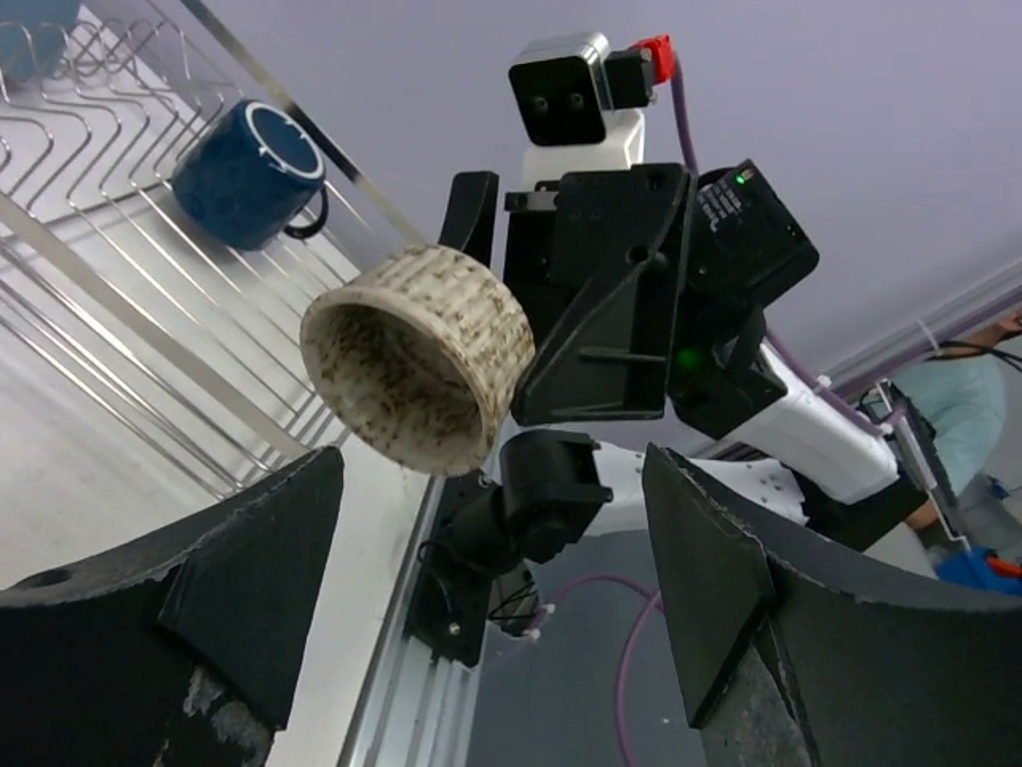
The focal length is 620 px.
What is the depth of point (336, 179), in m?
0.67
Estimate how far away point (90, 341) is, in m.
0.39
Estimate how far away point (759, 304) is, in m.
0.34
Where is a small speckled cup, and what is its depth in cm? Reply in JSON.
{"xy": [417, 350], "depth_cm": 23.1}
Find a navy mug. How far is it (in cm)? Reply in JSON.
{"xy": [249, 174], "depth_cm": 45.5}
